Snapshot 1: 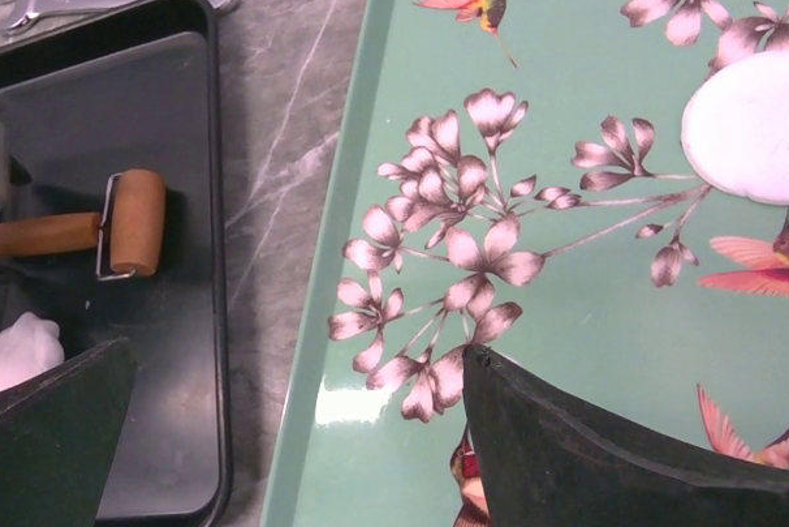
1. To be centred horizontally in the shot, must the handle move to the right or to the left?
right
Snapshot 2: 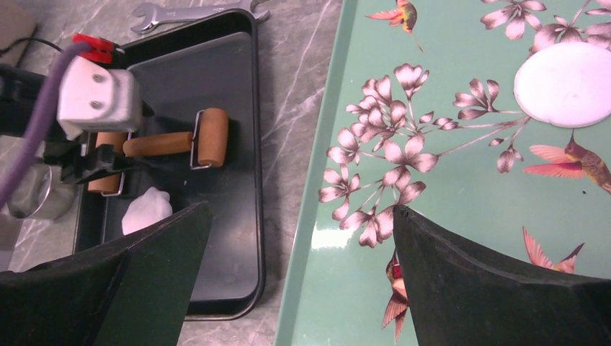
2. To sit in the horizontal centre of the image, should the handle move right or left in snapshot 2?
right
